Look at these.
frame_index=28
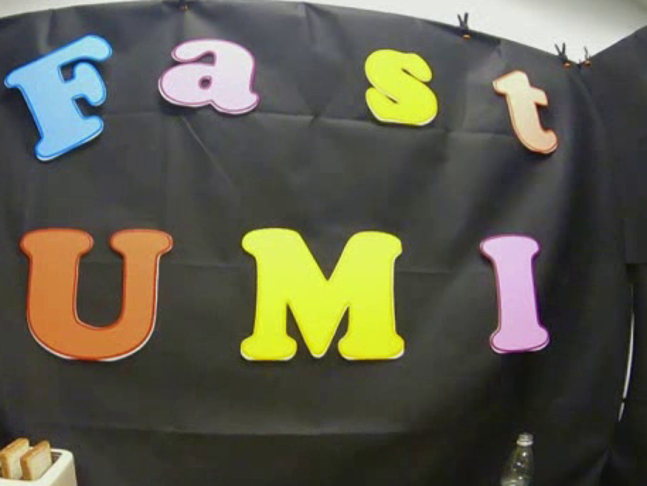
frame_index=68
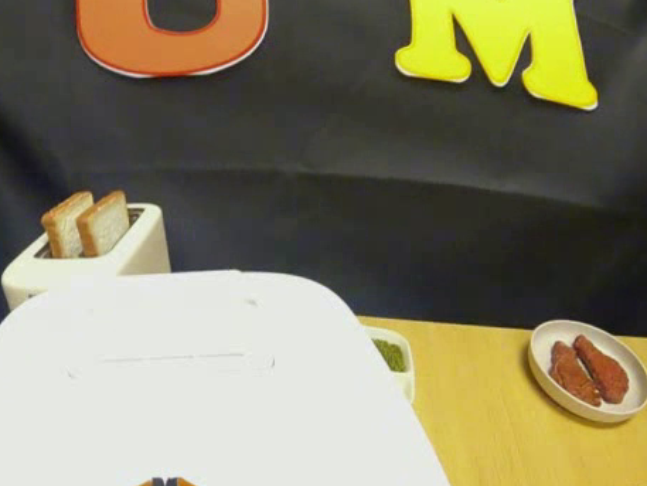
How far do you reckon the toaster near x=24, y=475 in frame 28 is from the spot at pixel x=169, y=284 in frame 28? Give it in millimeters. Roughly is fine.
~525 millimeters
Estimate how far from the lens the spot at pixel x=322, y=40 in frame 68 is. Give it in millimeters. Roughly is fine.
~622 millimeters
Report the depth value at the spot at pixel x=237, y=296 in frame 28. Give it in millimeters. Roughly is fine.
~930 millimeters
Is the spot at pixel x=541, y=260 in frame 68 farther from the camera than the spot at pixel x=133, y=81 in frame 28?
no
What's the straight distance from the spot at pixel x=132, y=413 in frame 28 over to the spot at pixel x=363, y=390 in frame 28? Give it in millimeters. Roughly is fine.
~502 millimeters
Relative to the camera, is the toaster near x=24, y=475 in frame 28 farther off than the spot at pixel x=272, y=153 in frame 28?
no
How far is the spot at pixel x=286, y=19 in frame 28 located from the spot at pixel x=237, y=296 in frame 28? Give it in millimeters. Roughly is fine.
~849 millimeters
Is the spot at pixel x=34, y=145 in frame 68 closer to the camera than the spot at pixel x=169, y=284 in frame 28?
yes
